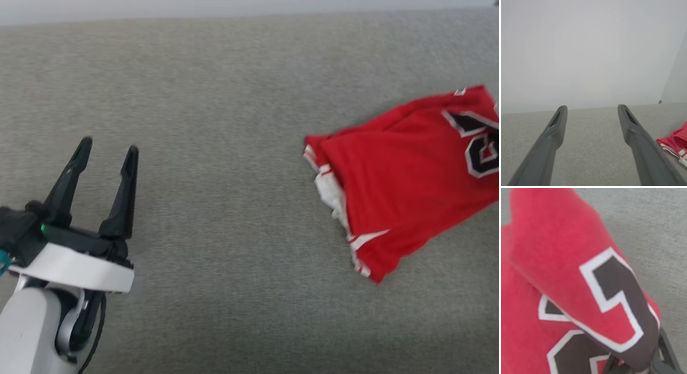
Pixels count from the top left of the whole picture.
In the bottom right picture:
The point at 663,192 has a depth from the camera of 223 mm.
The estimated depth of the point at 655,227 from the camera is 212 mm.
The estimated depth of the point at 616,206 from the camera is 223 mm.
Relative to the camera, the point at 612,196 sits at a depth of 226 mm.
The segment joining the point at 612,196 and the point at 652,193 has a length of 38 mm.
